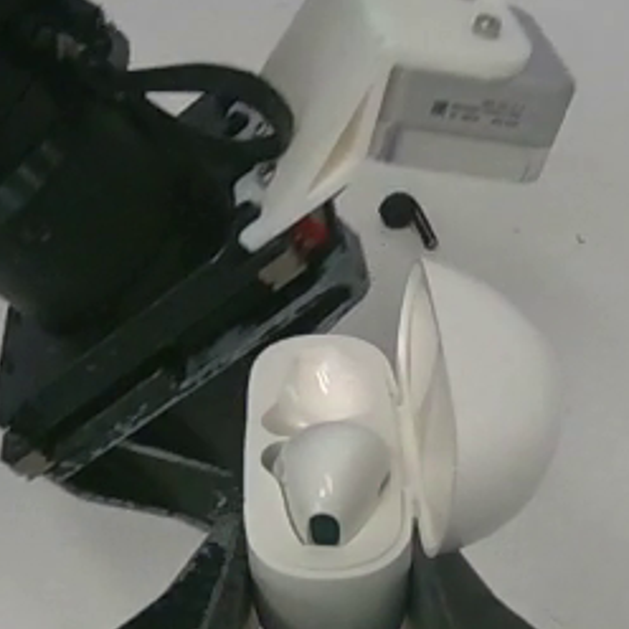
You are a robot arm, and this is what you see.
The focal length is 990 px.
Depth to the white charging case @ (467, 409), please.
a. 55 millimetres b. 110 millimetres c. 28 millimetres d. 14 millimetres
b
How wide is the white earbud @ (330, 467) from the gripper's point of view?
13 millimetres
Estimate the white charging case @ (467, 409)'s real width, not how big it looks in the image.
a. 44 millimetres b. 83 millimetres
a
